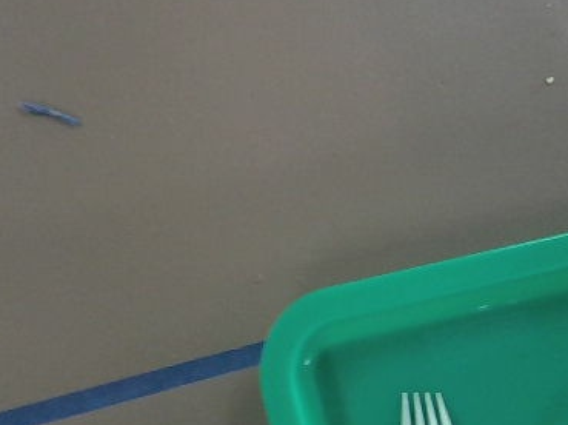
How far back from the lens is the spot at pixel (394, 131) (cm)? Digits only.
35.5
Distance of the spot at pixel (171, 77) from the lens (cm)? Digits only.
35.3
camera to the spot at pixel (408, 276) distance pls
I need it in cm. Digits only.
31.0
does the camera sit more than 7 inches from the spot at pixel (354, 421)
yes
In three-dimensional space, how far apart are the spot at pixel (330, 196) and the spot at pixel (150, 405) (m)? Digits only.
0.127
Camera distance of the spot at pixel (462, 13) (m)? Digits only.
0.369
